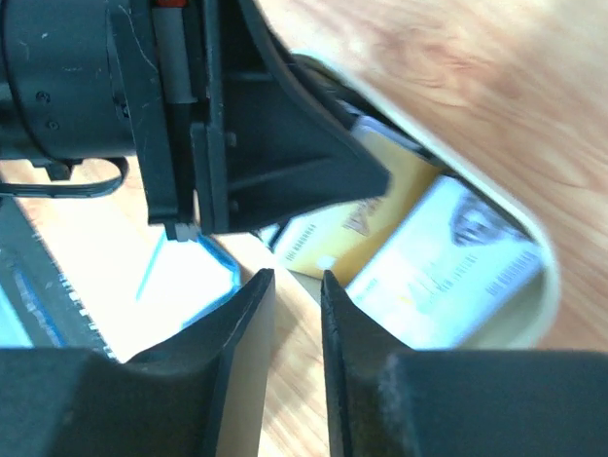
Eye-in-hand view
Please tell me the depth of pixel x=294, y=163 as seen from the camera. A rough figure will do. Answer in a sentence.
Relative to the camera, pixel x=294, y=163 sits at a depth of 163 mm.
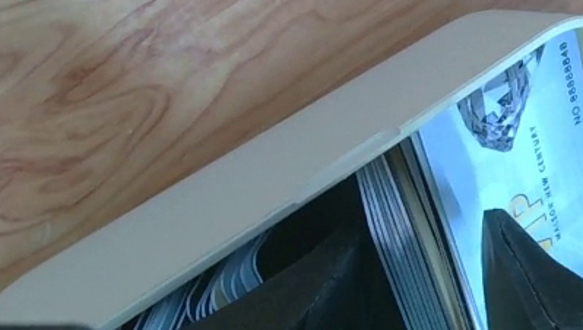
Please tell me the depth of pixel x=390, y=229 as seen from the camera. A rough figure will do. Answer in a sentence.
Relative to the camera, pixel x=390, y=229 sits at a depth of 146 mm.
